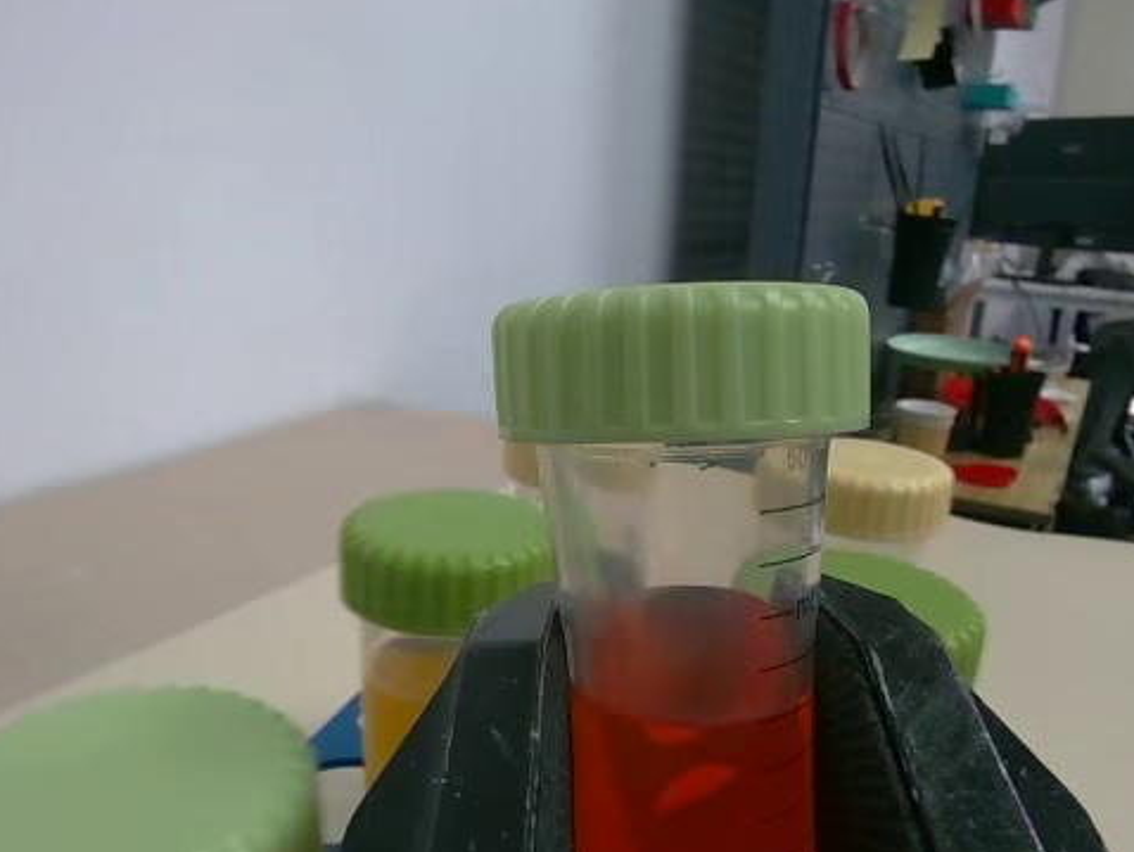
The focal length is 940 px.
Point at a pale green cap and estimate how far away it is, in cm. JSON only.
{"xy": [674, 364], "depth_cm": 7.0}
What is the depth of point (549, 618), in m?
0.086
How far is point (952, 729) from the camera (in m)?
0.067
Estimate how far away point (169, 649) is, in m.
0.350
